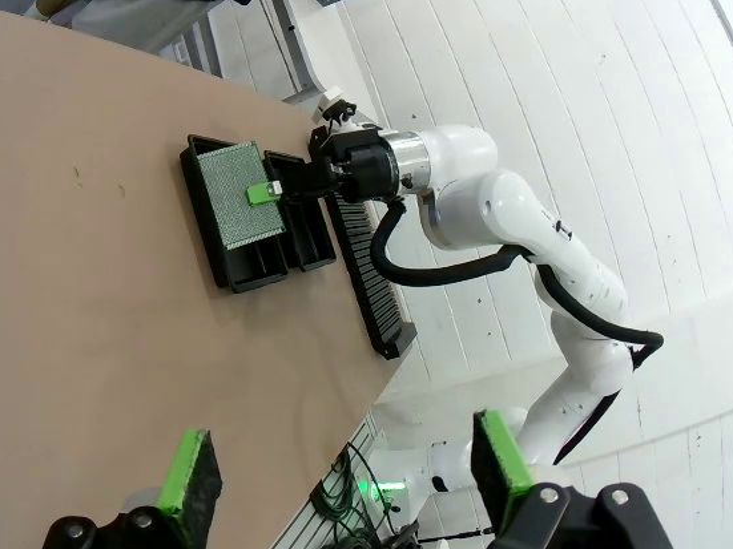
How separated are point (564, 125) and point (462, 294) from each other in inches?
33.67

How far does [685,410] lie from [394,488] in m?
1.598

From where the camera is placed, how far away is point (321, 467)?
2.034 ft

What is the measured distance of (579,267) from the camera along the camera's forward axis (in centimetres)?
56.5

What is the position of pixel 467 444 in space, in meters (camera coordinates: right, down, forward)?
(0.228, 0.381, 1.020)

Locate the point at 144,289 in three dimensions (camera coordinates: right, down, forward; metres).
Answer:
(-0.209, 0.013, 0.421)

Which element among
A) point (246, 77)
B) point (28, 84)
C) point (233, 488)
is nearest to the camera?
point (28, 84)

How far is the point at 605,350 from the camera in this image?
1.930ft

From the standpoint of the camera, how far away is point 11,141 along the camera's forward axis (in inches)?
11.98

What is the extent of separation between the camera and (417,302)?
2.130 meters

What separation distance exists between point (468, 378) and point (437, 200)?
1.643m

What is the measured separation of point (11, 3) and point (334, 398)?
68.44 inches

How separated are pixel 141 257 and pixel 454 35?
1927 millimetres

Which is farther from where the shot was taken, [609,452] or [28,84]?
[609,452]

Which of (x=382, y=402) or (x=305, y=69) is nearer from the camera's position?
(x=305, y=69)

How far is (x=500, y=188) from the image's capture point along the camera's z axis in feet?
1.771

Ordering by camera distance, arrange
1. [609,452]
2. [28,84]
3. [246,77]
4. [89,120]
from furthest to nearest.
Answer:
[246,77], [609,452], [89,120], [28,84]

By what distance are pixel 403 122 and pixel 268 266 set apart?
1587 mm

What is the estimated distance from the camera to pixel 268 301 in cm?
62.8

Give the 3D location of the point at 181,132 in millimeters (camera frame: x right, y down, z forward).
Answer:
(-224, -174, 541)

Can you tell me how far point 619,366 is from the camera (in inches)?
23.29

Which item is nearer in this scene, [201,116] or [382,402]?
[201,116]

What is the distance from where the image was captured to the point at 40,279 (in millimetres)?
311
